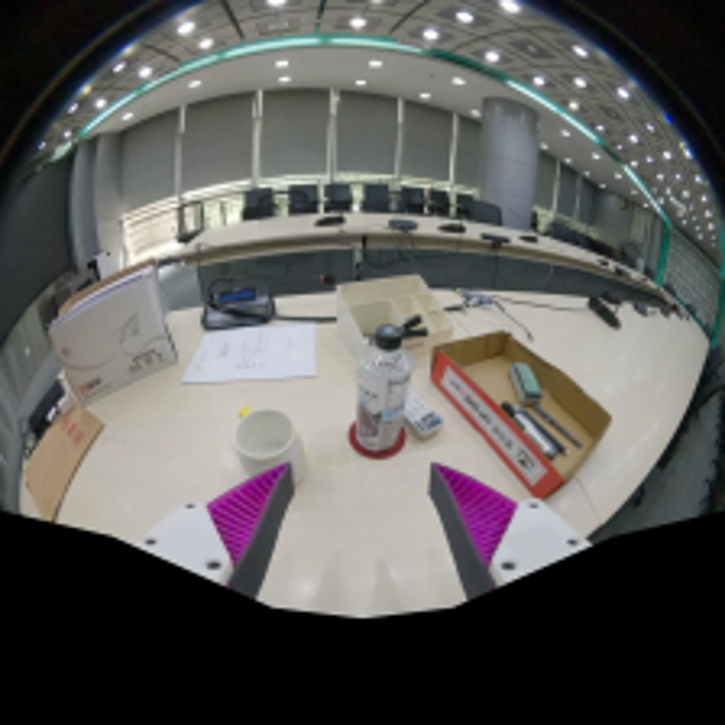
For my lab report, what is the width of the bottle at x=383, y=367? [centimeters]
5.6 cm.
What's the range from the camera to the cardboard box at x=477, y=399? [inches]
17.3 in.
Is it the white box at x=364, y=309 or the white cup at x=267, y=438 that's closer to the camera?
The white cup.
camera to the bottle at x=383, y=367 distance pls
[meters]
0.329 m.
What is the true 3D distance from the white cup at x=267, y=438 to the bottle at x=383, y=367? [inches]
7.9 in.
